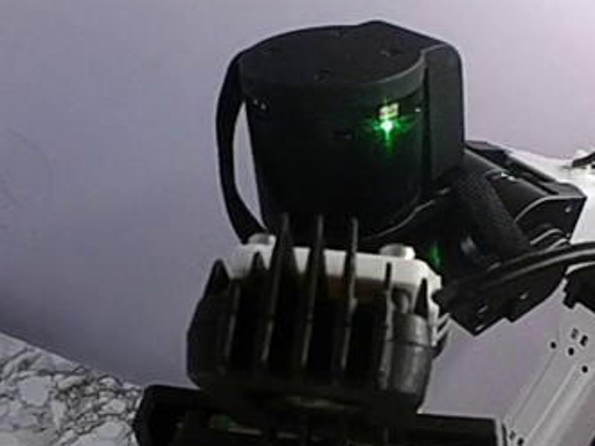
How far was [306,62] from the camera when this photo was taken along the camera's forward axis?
18.0 centimetres

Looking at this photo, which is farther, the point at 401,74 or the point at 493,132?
the point at 493,132

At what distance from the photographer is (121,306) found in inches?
28.86

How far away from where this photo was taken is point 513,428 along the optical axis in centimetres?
47.9

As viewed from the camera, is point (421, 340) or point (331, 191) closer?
point (421, 340)

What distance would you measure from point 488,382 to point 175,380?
39.8 centimetres

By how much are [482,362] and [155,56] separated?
527 millimetres

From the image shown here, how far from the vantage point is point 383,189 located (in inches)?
7.28

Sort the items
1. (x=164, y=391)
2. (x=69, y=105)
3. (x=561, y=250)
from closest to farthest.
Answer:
(x=164, y=391) < (x=561, y=250) < (x=69, y=105)

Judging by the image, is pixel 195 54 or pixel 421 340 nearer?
pixel 421 340

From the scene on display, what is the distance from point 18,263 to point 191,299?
0.240 meters

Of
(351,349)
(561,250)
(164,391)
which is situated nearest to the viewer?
(351,349)

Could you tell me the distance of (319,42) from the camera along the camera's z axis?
192 millimetres

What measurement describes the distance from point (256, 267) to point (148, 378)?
723mm

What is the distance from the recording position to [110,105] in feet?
2.182

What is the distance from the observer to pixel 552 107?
2.009ft

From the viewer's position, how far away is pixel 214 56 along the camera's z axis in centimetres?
63.8

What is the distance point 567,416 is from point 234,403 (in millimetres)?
442

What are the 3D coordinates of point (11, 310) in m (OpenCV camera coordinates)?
(-0.387, 0.114, 0.755)

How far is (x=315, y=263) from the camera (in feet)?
0.280

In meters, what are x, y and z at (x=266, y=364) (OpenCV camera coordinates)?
(-0.004, 0.019, 0.081)

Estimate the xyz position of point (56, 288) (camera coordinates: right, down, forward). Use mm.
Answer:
(-310, 82, 737)

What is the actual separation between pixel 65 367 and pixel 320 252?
69.2cm
